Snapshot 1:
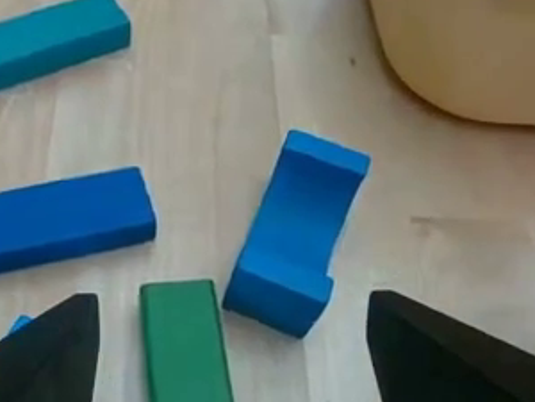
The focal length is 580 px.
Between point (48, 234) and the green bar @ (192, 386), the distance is 0.067 m.
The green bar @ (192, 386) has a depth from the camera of 0.164 m.
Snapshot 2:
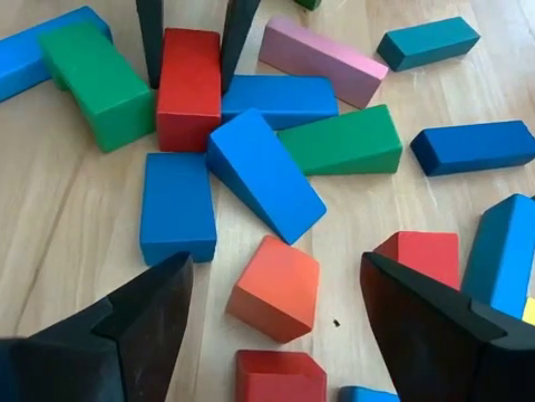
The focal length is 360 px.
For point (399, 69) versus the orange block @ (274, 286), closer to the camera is the orange block @ (274, 286).
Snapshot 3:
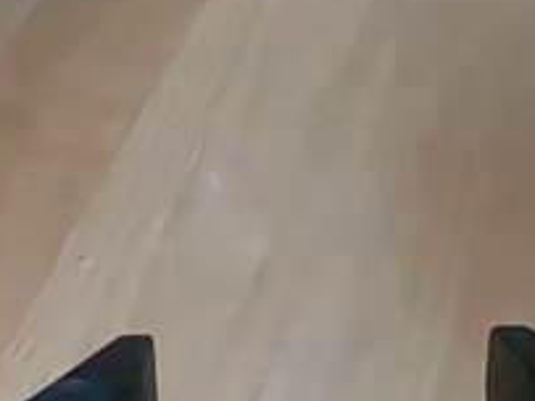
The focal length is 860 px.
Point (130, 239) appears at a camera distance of 0.207 m.
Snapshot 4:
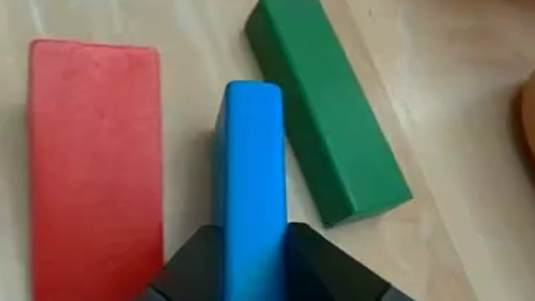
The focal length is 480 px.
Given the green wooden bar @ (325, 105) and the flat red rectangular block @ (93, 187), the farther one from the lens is the green wooden bar.
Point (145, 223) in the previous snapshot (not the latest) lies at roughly 0.209 m from the camera.
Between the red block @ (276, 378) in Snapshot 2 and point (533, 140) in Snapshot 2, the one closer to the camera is the red block @ (276, 378) in Snapshot 2.
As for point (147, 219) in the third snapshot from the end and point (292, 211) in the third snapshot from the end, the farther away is point (292, 211) in the third snapshot from the end.
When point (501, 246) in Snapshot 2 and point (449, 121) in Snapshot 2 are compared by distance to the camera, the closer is point (501, 246) in Snapshot 2.
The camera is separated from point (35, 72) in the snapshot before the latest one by 0.237 m.
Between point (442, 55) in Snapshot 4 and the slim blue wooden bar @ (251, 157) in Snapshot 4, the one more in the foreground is the slim blue wooden bar @ (251, 157) in Snapshot 4.
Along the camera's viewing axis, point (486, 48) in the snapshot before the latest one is 0.236 m out.
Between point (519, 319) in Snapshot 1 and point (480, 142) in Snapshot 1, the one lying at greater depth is point (480, 142) in Snapshot 1.
